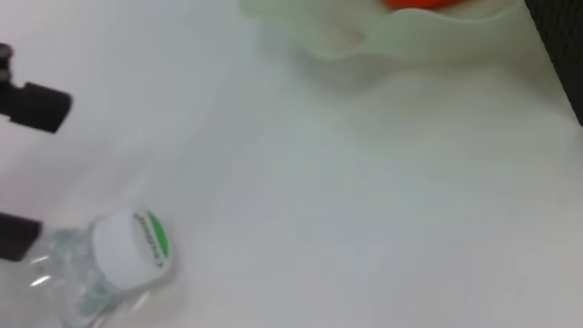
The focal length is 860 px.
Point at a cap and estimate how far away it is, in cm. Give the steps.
Position in the image: (130, 241)
Edges: (119, 211), (144, 286)
Span in pixels = √((144 − 119)² + (286 − 211)²) = 79 px
Actual span ≈ 3.2 cm
Distance from the camera = focal length × actual span / span in pixels = 860 × 3.2 / 79 = 34.8 cm
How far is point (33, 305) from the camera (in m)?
0.35
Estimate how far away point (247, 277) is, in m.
0.36
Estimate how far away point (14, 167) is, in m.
0.48
